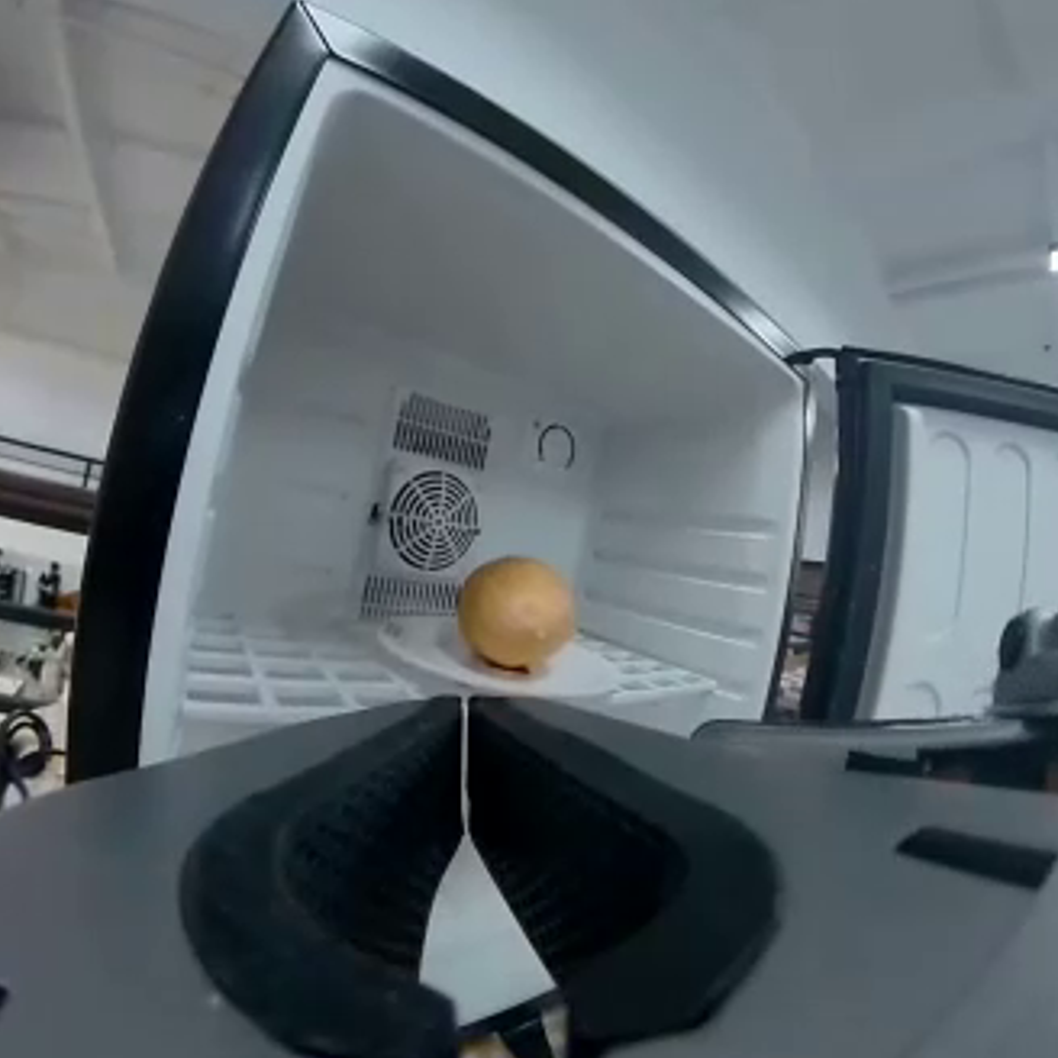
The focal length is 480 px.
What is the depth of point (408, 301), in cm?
30.2
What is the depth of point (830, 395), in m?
0.33
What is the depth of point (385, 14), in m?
0.99
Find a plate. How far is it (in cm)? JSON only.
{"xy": [440, 659], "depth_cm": 26.3}
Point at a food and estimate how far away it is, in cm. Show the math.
Position in the image: (517, 601)
Endpoints: (459, 616), (572, 616)
Size in the image = 572 - 459 = 113 px
Physical size ≈ 6.5 cm
Depth = focal length × physical size / size in the image = 480 × 6.5 / 113 = 27.6 cm
